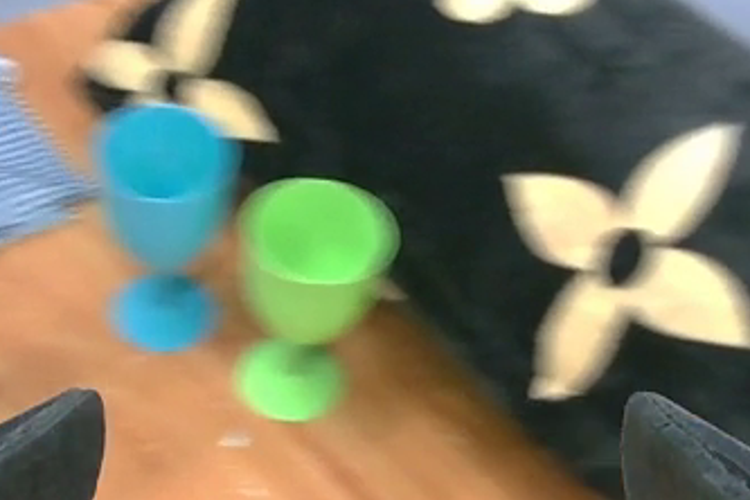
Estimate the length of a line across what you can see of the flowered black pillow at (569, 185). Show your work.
Actual span ≈ 26.8 cm
Opposite edges: (450, 341), (698, 17)
Apparent span = √((698 - 450)² + (341 - 17)²) = 408 px
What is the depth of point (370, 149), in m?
0.580
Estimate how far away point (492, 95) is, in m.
0.546
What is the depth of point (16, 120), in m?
0.734
